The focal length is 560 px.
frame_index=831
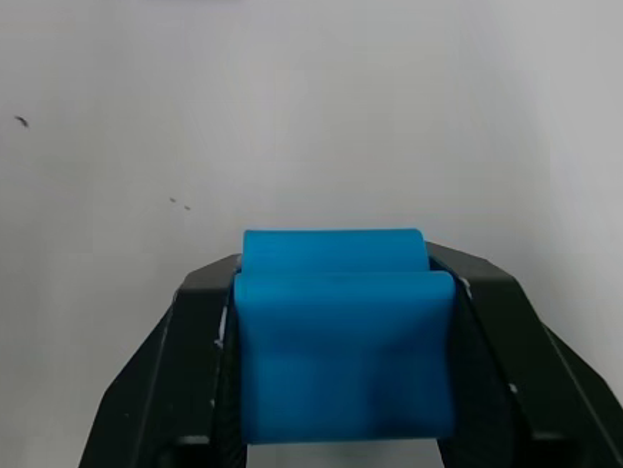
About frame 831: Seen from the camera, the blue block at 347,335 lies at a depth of 3.0 in.
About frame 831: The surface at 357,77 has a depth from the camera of 5.3 in.
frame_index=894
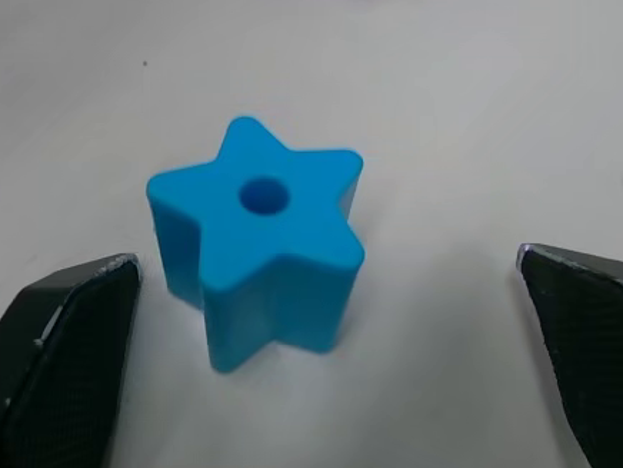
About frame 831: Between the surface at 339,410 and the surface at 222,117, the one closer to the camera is the surface at 339,410.
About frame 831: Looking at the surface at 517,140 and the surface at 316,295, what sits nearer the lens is the surface at 316,295.
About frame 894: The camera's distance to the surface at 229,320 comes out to 3.1 in.
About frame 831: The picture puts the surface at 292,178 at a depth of 4.9 in.
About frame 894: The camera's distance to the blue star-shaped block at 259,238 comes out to 3.1 in.
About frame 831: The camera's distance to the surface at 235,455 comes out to 2.7 in.
